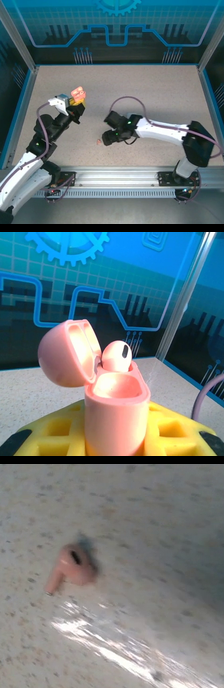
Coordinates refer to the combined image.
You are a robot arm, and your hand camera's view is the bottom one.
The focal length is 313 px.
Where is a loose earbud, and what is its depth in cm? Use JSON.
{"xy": [72, 567], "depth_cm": 15.6}
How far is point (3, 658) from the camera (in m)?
0.19
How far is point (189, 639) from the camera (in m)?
0.16
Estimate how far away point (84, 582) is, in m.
0.16
